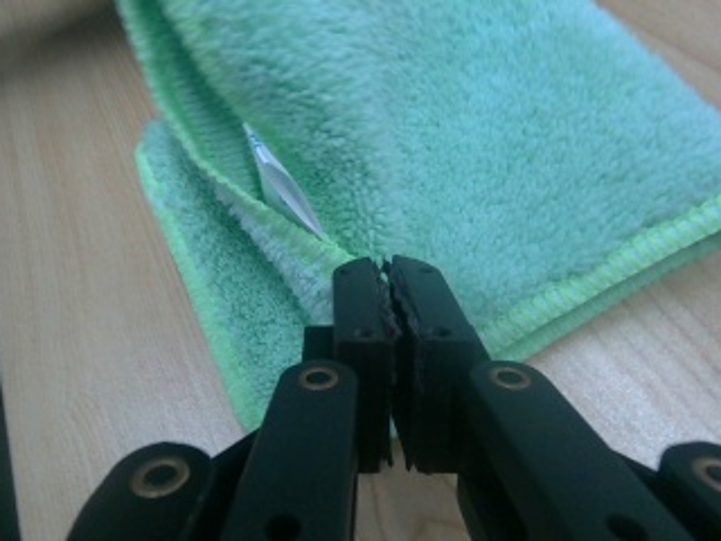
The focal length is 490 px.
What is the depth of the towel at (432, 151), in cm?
13.4
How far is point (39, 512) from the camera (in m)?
0.135
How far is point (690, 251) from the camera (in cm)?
9.8
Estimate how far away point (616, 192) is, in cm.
10.7
